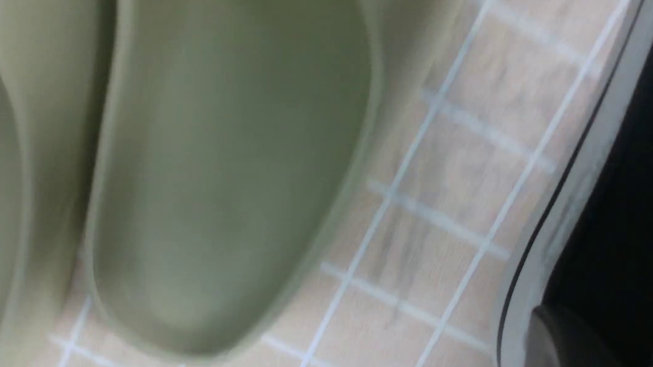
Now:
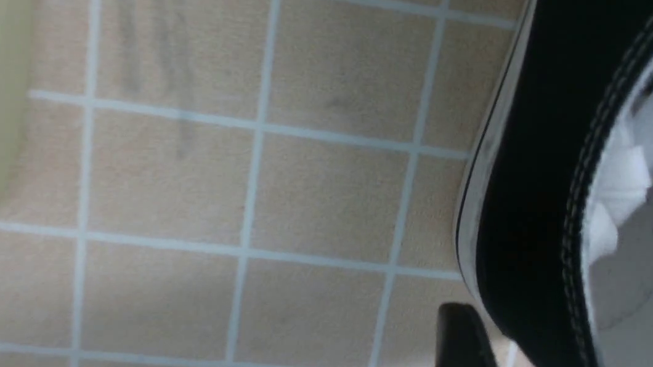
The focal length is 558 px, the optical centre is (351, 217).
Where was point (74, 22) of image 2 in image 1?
[357, 226]
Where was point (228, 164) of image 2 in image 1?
[414, 336]
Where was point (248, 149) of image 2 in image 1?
[430, 331]
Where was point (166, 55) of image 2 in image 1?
[403, 261]
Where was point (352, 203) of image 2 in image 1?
out of view
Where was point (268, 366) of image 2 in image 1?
out of view
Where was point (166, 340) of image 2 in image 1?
out of view
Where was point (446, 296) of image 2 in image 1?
out of view
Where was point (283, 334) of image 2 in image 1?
out of view
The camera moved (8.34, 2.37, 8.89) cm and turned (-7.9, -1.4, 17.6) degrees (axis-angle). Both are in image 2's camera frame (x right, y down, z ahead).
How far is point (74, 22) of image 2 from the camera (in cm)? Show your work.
Same point in image 1: (357, 226)
Lens distortion: small
With the camera's turn undone = (357, 226) rotated by (7.9, 1.4, -17.6) degrees = (361, 146)
Shift in x = 361 - 74 = 287 px
Pixels from centre = 361 - 351 = 10 px
Depth = (focal length · move right - pixels from centre · move ahead) / shift = (558 · 8.34 - 10 · 8.89) / 287 = (4653.72 - 88.9) / 287 = 4564.82 / 287 = 15.9 cm
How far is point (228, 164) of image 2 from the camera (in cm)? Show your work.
Same point in image 1: (414, 336)
Lens distortion: small
With the camera's turn undone = (414, 336) rotated by (7.9, 1.4, -17.6) degrees = (447, 233)
Shift in x = 447 - 228 = 219 px
Pixels from centre = 447 - 351 = 96 px
Depth = (focal length · move right - pixels from centre · move ahead) / shift = (558 · 8.34 - 96 · 8.89) / 219 = (4653.72 - 853.44) / 219 = 3800.28 / 219 = 17.4 cm
